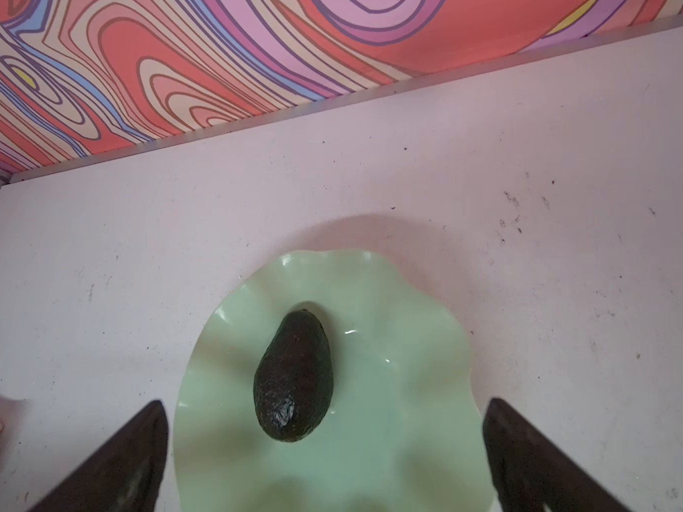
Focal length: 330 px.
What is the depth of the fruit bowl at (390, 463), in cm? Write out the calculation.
Physical size ≈ 21.8 cm
Opposite edges: (180, 388), (470, 388)
Apparent size = 470 - 180 = 290 px
Depth = focal length × physical size / apparent size = 330 × 21.8 / 290 = 24.8 cm
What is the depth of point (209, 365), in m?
0.281
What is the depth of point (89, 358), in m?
0.394
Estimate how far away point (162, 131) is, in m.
0.547
